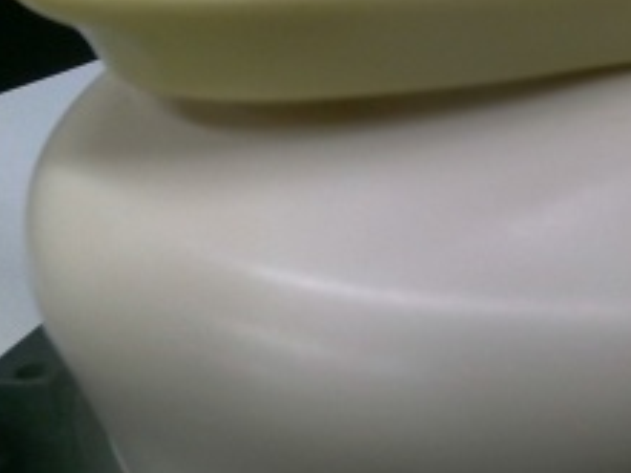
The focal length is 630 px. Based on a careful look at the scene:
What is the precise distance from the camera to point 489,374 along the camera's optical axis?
0.151ft

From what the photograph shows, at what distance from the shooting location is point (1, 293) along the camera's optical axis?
24.2cm

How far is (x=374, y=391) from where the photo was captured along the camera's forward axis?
4.8 cm

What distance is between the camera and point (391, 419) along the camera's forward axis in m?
0.047

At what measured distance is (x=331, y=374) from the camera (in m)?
0.049

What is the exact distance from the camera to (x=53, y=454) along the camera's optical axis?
7.9cm

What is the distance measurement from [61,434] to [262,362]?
0.037 m

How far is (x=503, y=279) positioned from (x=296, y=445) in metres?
0.021

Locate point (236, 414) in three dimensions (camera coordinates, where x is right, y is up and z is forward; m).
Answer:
(-0.006, -0.015, 0.053)

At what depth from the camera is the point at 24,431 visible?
0.256 feet

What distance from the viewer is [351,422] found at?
0.049 metres

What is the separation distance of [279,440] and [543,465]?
2.1cm

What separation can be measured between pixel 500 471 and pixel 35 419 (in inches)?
2.15

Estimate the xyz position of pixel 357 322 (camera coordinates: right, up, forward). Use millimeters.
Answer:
(3, -7, 50)

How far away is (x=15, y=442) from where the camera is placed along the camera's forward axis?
80 millimetres

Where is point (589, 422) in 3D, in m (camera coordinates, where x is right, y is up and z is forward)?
(0.020, -0.014, 0.044)
